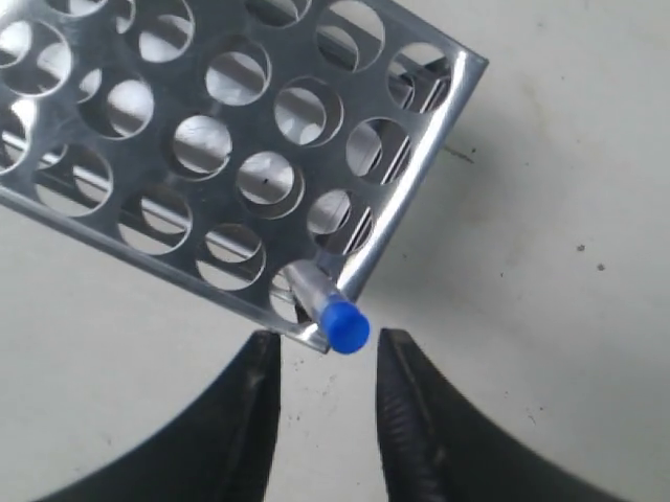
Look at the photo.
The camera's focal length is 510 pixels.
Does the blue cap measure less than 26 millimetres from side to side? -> Yes
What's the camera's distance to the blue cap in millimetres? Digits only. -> 136
